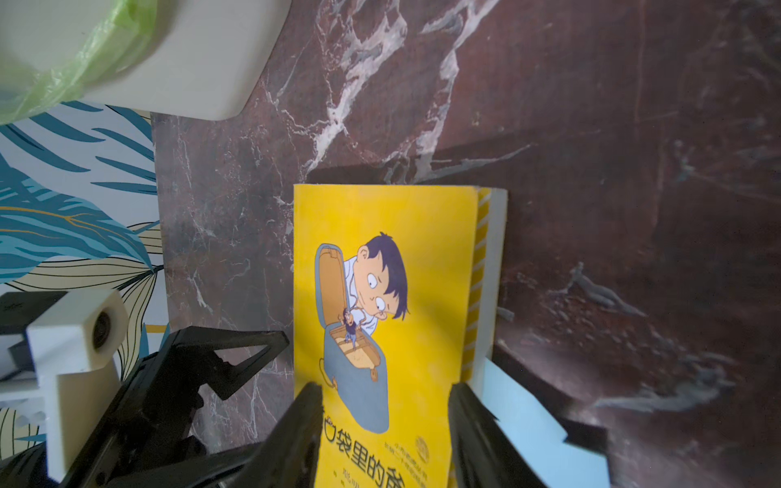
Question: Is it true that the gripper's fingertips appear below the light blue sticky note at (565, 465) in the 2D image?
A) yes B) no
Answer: B)

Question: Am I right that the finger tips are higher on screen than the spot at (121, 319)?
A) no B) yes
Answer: A)

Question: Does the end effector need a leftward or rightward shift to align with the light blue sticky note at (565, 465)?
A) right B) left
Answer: A)

